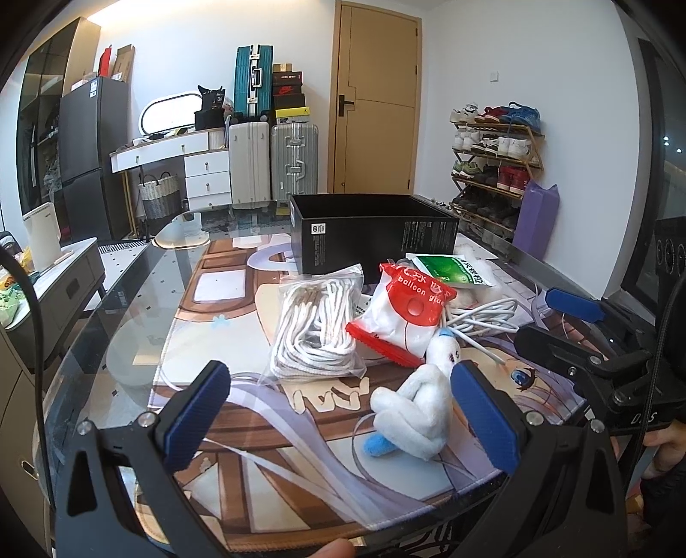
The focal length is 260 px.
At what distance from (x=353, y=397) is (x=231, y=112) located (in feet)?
6.73

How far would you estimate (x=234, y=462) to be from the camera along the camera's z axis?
0.354ft

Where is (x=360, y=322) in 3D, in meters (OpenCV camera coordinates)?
(0.012, 0.023, 0.164)

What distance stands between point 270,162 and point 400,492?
1.98 m

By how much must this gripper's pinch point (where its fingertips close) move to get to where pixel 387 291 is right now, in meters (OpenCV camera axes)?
(0.030, -0.031, 0.037)

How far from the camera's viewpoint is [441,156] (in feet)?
6.88

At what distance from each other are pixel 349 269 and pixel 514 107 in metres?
1.77

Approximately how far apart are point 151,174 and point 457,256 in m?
2.41

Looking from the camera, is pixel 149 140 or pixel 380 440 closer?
pixel 380 440

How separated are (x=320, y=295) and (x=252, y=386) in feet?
0.28

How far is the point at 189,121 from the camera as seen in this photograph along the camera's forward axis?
62.65 inches

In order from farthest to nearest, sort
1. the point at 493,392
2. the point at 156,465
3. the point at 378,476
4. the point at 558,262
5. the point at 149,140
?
the point at 149,140, the point at 558,262, the point at 378,476, the point at 493,392, the point at 156,465

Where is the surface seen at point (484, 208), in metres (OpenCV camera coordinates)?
(0.954, -0.512, 1.518)

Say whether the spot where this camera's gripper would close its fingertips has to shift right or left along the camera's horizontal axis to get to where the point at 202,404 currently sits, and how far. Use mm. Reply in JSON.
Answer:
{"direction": "left", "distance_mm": 48}

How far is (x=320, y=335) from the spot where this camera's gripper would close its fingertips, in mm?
33

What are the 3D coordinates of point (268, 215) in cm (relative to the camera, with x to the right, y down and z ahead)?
(-14.7, -14.1, 50.3)

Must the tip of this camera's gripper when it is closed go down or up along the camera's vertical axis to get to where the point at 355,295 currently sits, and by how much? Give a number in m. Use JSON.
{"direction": "up", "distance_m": 0.027}

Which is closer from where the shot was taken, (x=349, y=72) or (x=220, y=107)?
(x=220, y=107)

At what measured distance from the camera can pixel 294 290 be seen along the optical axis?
0.21 m

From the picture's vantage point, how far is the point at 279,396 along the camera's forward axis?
0.15 m

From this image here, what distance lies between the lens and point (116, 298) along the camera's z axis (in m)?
0.23

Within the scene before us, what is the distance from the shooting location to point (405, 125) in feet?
7.35

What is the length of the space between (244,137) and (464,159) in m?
1.63

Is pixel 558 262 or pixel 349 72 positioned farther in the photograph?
pixel 349 72

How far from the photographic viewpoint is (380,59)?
5.893 feet

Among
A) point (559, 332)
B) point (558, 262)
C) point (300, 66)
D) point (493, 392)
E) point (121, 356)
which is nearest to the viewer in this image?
point (493, 392)

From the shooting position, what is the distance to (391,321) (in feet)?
0.53
